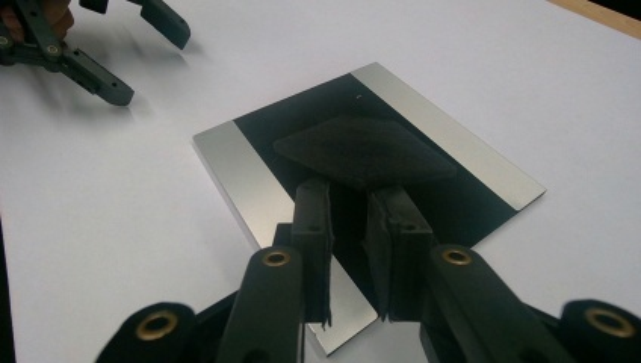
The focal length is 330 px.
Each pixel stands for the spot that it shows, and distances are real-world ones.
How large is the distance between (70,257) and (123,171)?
5.8cm

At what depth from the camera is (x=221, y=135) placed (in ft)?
0.73

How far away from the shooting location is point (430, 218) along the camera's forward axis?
0.601 ft

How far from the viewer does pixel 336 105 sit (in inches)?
9.47

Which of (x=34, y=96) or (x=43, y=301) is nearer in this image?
(x=43, y=301)

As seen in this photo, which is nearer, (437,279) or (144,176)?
(437,279)

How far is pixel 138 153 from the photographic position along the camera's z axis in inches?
8.38

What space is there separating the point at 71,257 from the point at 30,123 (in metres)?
0.12

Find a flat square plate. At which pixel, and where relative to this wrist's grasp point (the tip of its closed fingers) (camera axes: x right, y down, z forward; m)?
(229, 161), offset (-0.066, -0.019, 0.096)

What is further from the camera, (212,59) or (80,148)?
(212,59)

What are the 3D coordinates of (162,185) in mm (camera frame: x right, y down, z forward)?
(-95, 2, 198)

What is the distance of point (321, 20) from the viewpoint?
0.32 metres

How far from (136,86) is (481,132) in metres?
0.26

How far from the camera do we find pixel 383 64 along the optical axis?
277 mm

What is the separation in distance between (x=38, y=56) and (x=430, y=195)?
0.25 metres

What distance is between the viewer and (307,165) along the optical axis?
0.665ft

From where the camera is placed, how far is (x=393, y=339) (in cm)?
14.7

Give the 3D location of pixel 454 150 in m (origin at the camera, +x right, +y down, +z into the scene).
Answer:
(0.088, -0.020, 0.215)
